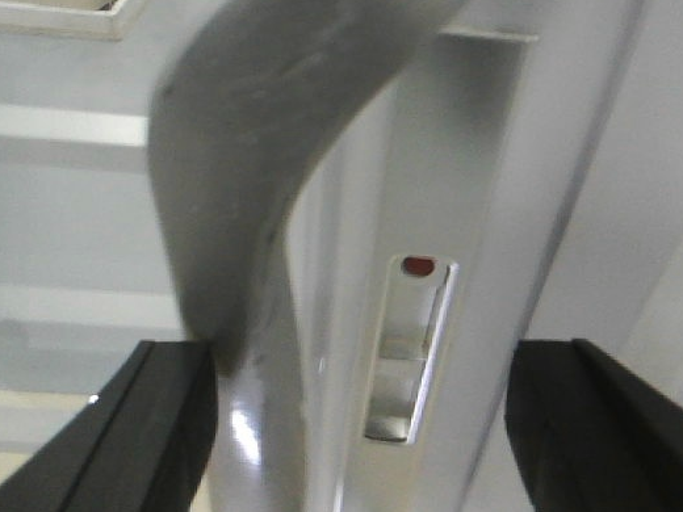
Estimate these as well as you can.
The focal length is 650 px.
Looking at this photo, what's the depth of the grey handle at (252, 141) (cm)? A rough figure will do.
8 centimetres.

Pixel (480, 364) — depth (cm)? A rough figure will do.
22 centimetres.

How far does pixel (581, 187) lie from the point of view of this shot (cm)? A rough figure will do.
17 centimetres.

Work out how far pixel (566, 248) is from the camera's viewpoint. (in cm) A rough figure will do.
18 centimetres.

Can you measure the grey handle at (252, 141) to pixel (536, 100) (cm)? A rough figure will do.
10 centimetres.

